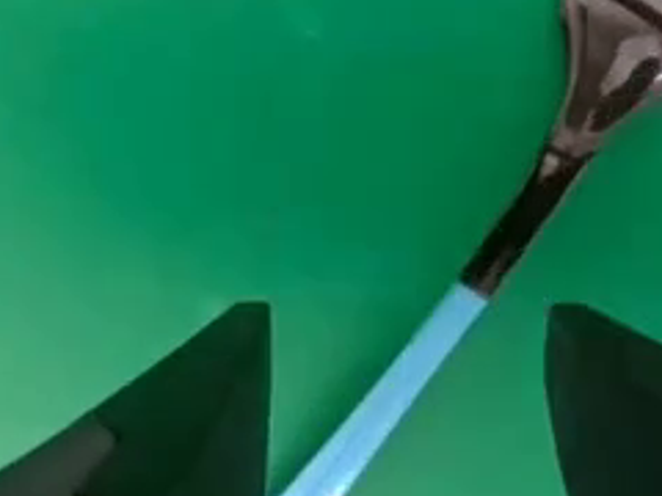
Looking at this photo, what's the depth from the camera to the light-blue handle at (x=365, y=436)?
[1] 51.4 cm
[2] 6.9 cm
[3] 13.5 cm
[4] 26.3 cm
[3]

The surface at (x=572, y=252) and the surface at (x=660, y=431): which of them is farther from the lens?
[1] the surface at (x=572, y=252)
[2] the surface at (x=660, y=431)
[1]

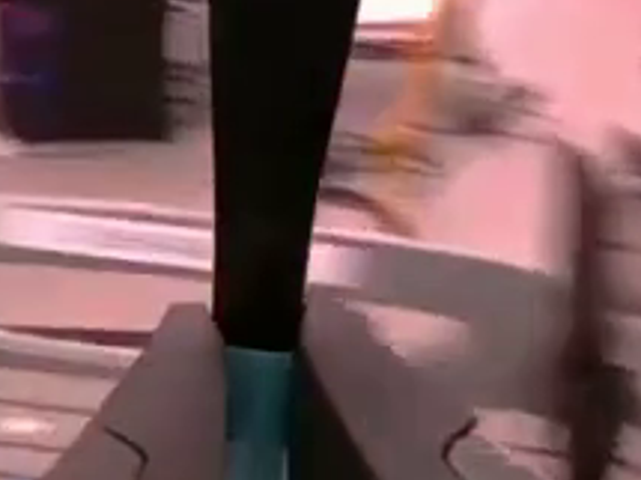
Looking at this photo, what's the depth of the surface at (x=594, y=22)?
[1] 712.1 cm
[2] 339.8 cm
[2]

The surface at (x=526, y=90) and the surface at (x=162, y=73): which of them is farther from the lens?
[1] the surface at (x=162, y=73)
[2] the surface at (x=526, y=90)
[2]

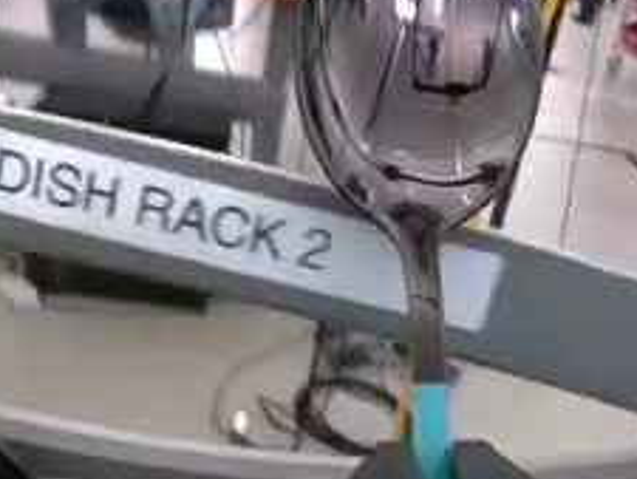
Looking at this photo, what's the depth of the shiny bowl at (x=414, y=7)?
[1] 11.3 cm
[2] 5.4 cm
[1]

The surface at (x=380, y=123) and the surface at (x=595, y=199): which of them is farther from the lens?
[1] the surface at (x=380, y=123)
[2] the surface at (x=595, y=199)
[2]

